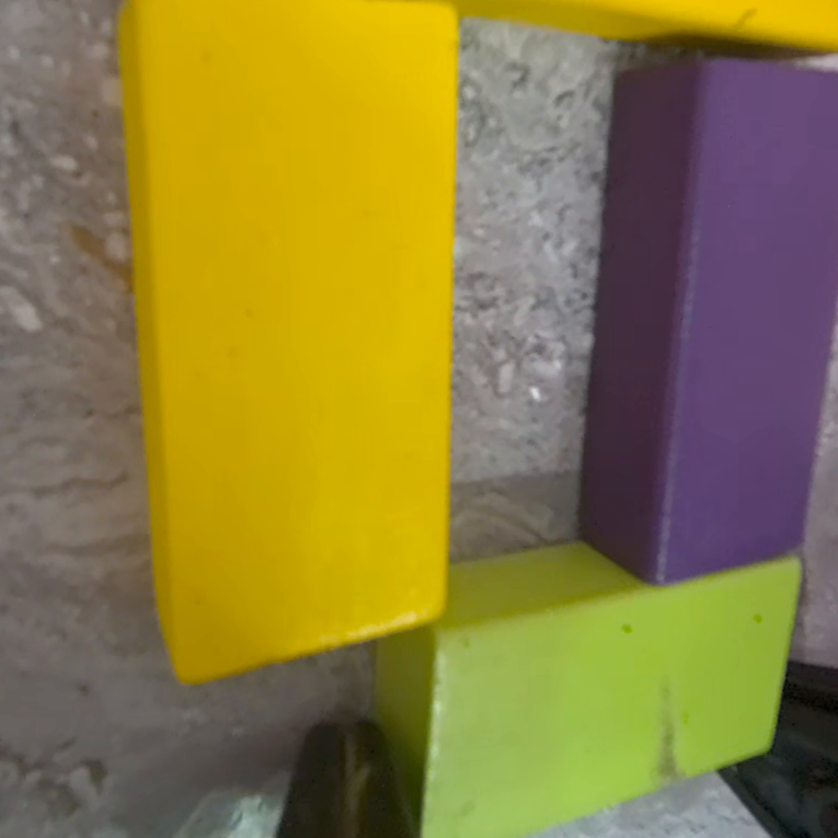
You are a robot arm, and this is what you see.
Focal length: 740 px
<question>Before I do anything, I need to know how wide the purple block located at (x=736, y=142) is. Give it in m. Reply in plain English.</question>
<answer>The true width of the purple block located at (x=736, y=142) is 0.031 m.</answer>
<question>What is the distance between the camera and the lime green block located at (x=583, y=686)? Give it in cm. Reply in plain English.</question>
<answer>In camera coordinates, the lime green block located at (x=583, y=686) has a depth of 9.2 cm.</answer>
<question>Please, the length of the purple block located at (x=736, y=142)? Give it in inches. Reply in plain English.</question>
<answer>Measured along its longest side, the purple block located at (x=736, y=142) is about 2.4 in.</answer>
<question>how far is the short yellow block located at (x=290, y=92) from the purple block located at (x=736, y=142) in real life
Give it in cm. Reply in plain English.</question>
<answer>Going straight from the purple block located at (x=736, y=142) to the short yellow block located at (x=290, y=92) covers 5.4 cm.</answer>
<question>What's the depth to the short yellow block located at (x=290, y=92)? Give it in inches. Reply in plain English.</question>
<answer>The short yellow block located at (x=290, y=92) lies at roughly 2.5 in from the camera.</answer>
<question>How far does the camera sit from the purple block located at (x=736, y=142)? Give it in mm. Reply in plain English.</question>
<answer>The purple block located at (x=736, y=142) lies at roughly 85 mm from the camera.</answer>
